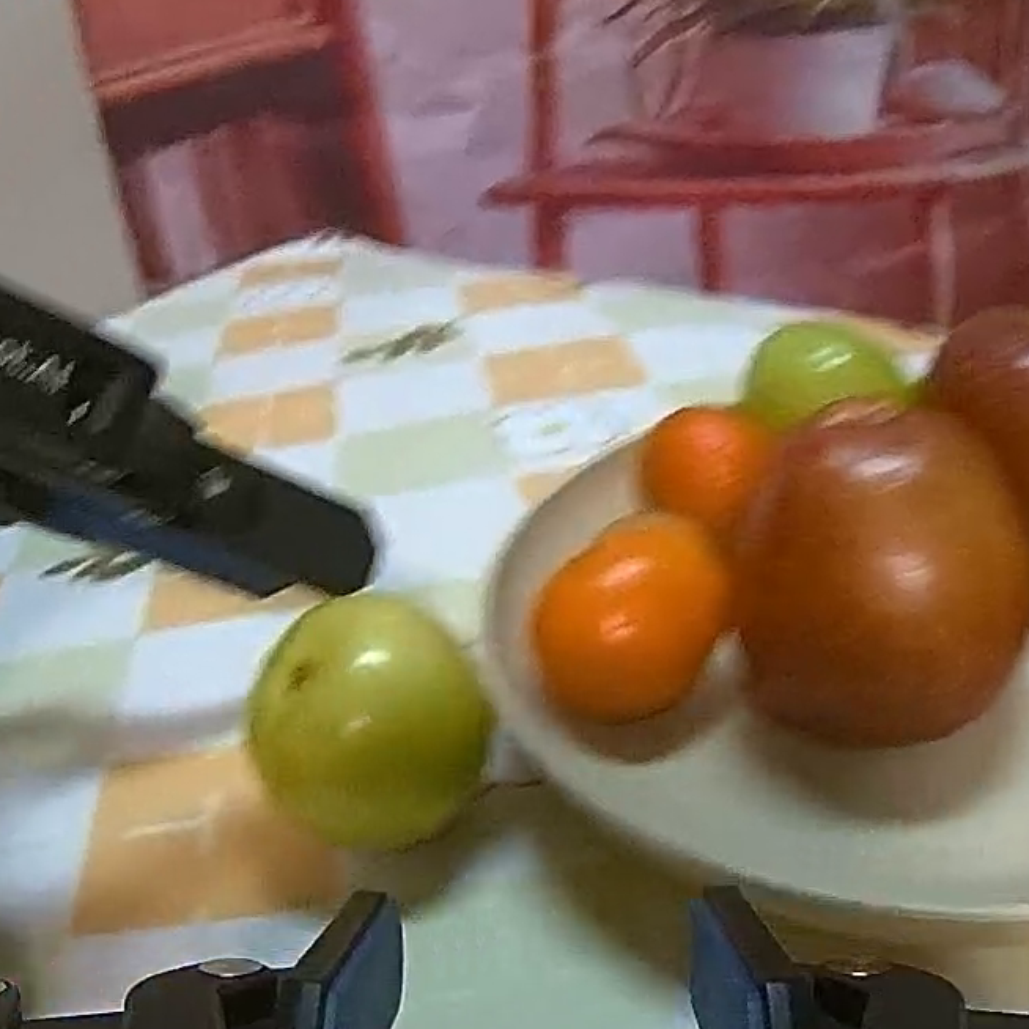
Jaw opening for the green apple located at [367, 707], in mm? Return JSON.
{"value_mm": 45}

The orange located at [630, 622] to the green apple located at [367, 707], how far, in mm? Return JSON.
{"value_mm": 54}

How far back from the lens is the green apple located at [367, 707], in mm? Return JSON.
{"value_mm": 199}

